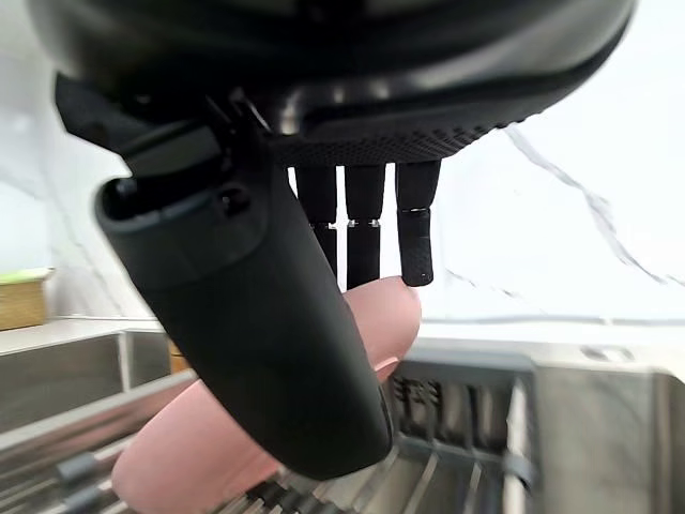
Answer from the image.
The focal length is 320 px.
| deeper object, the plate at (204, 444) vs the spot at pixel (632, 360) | spot at pixel (632, 360) |
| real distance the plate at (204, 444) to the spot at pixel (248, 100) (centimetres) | 12 |
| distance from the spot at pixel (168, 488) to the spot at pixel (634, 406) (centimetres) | 24 |
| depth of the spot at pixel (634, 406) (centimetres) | 19 |
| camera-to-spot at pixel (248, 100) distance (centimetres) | 5 |
